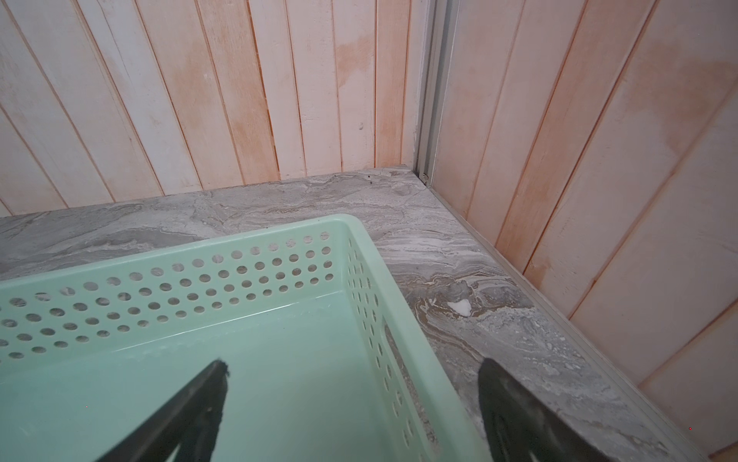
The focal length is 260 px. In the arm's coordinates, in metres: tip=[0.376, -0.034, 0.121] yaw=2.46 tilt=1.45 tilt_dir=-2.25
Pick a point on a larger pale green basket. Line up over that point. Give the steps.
Larger pale green basket: at (200, 288)
Going straight down, the gripper lands: below the image
Error right in the image ≈ -0.131 m
Error up in the image ≈ 0.107 m
Image right, in the arm's axes = (cos(yaw), sin(yaw)) = (cos(2.46), sin(2.46)) = (-0.777, 0.630)
Image up, in the arm's axes = (-sin(yaw), cos(yaw)) = (-0.630, -0.777)
Move = error right × image right + error up × image up = -0.131 × (-0.777, 0.630) + 0.107 × (-0.630, -0.777) = (0.034, -0.166) m
Goal = tip + move = (0.376, -0.034) + (0.034, -0.166) = (0.410, -0.200) m
Distance to move = √(0.034² + (-0.166)²) = 0.169 m
Lined up to begin with (within 0.02 m)? 0.169 ≥ 0.02, so no
